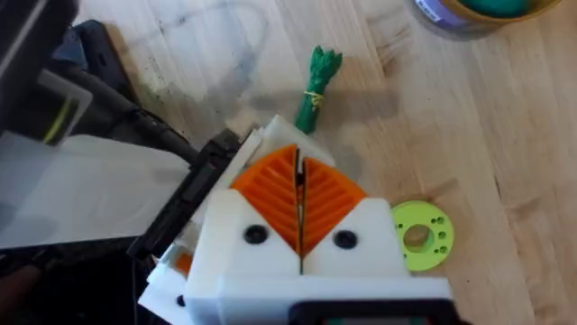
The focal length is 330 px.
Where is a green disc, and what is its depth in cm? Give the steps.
Location: (417, 215)
Edges: (415, 200), (435, 265)
Apparent size = √((435 − 415)² + (265 − 200)²) = 68 px
True size ≈ 8.7 cm
Distance = focal length × true size / apparent size = 330 × 8.7 / 68 = 42.2 cm
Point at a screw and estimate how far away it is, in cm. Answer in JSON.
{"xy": [341, 239], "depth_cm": 13.7}
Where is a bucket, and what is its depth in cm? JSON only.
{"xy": [447, 13], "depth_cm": 31.3}
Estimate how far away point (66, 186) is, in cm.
15.9
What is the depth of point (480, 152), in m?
0.406
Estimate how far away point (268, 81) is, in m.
0.396
